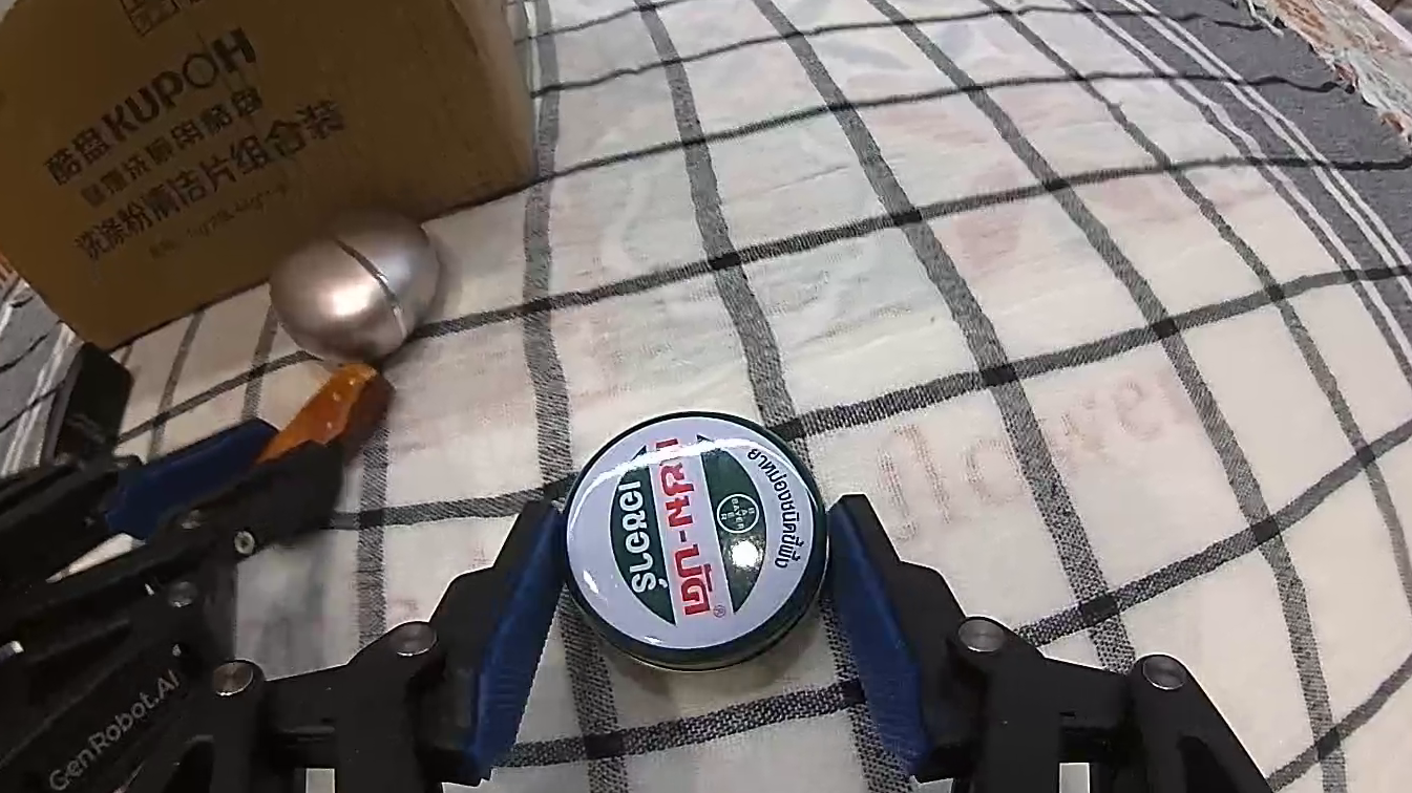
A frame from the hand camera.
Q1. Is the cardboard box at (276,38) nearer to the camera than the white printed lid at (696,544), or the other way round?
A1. The white printed lid.

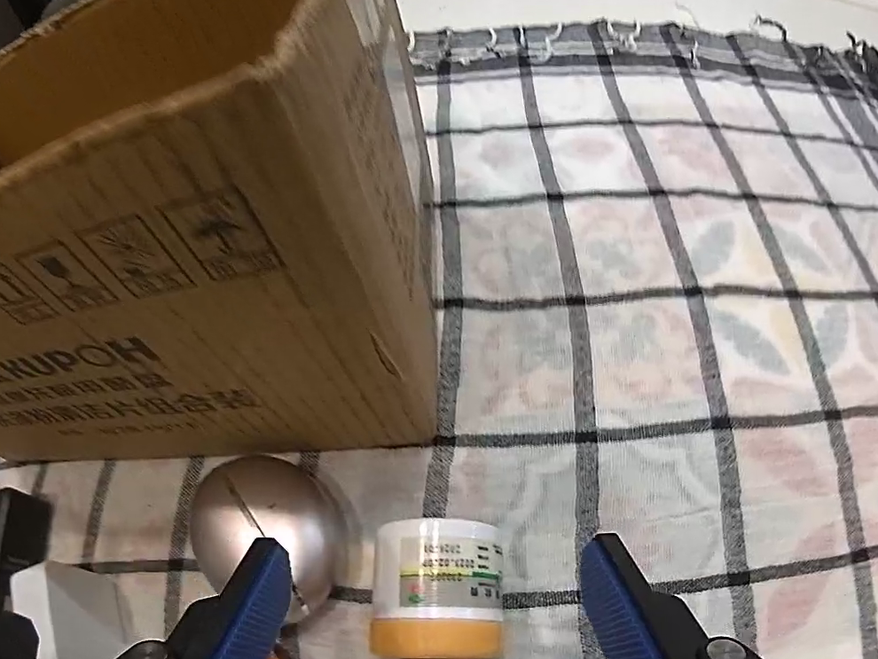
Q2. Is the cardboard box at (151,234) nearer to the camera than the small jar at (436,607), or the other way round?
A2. The cardboard box.

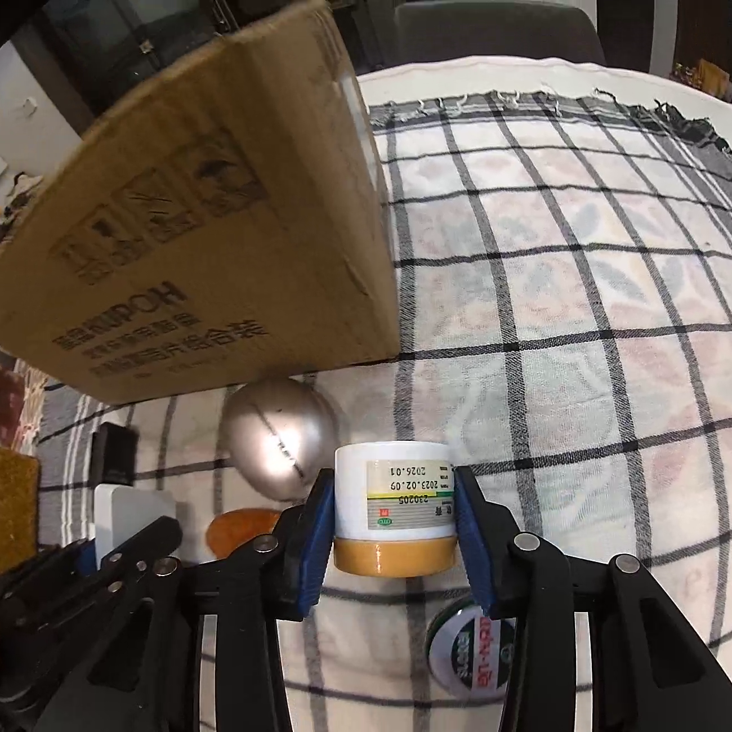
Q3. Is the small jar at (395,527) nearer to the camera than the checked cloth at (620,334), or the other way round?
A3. The small jar.

